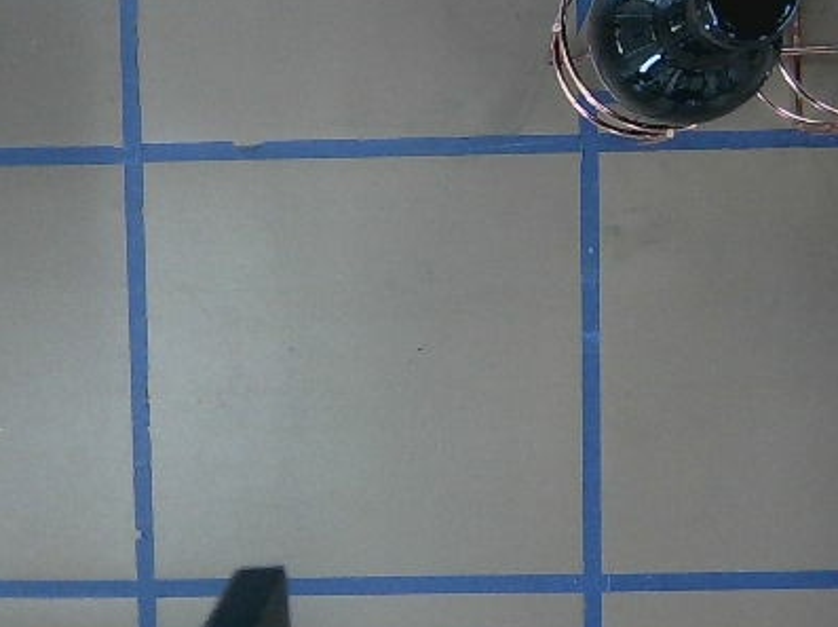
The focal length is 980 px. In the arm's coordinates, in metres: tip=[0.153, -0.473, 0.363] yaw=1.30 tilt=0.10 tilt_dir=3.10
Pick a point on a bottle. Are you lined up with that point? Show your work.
Bottle: at (693, 11)
Spot straight below the gripper: (549, 336)
Error right in the picture ≈ 0.040 m
Error up in the picture ≈ 0.119 m
Picture right, in the arm's axes = (cos(yaw), sin(yaw)) = (cos(1.30), sin(1.30)) = (0.267, 0.964)
Picture up, in the arm's axes = (-sin(yaw), cos(yaw)) = (-0.964, 0.267)
Move = error right × picture right + error up × picture up = 0.040 × (0.267, 0.964) + 0.119 × (-0.964, 0.267) = (-0.104, 0.070) m
Goal = tip + move = (0.153, -0.473) + (-0.104, 0.070) = (0.049, -0.403) m
Length of the move = √((-0.104)² + 0.070²) = 0.125 m
Lined up (within 0.02 m)? 0.125 ≥ 0.02, so no
